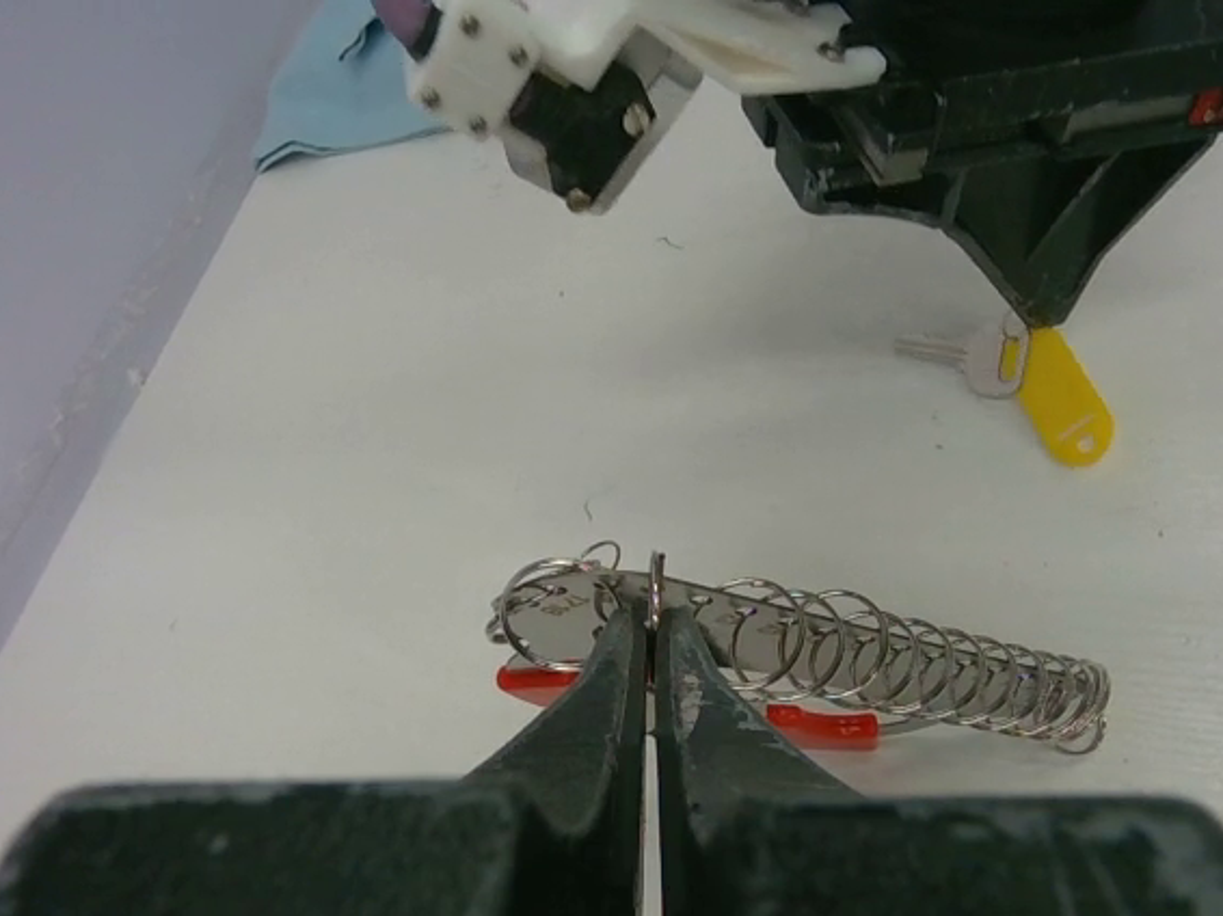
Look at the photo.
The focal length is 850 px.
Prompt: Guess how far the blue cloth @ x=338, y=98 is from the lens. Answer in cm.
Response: Somewhere near 56.6 cm.

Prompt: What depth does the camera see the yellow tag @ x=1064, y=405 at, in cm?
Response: That's 25.9 cm.

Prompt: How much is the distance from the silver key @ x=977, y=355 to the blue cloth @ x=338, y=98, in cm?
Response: It's about 48.6 cm.

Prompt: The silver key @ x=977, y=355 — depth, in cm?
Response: Depth: 29.1 cm.

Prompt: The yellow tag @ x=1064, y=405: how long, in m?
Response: Maybe 0.042 m.

